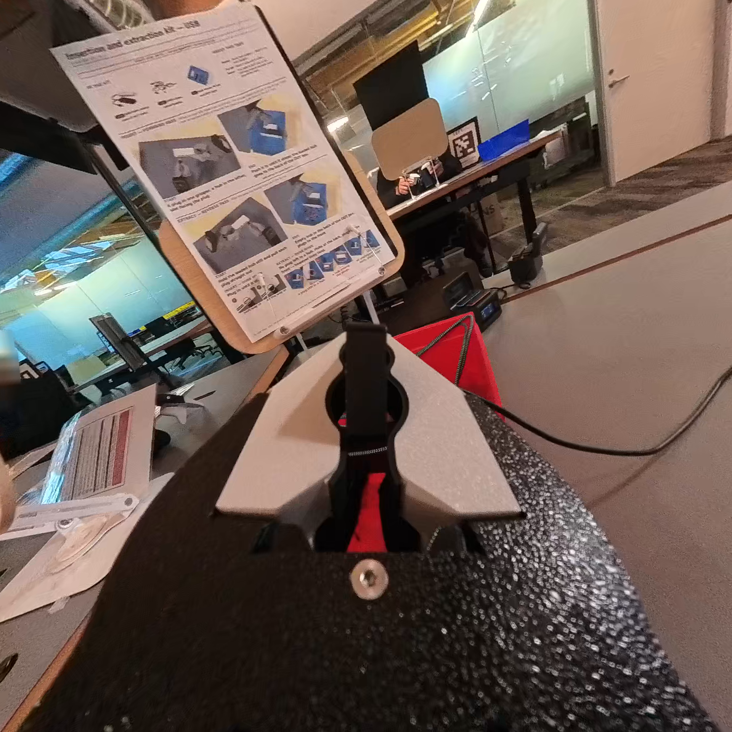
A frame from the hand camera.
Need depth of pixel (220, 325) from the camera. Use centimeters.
45 cm
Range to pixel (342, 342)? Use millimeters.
119 mm
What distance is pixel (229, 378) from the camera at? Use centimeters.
81 cm
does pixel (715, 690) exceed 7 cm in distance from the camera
Yes
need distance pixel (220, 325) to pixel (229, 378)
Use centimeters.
40 cm
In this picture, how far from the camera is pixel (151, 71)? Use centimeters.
42 cm
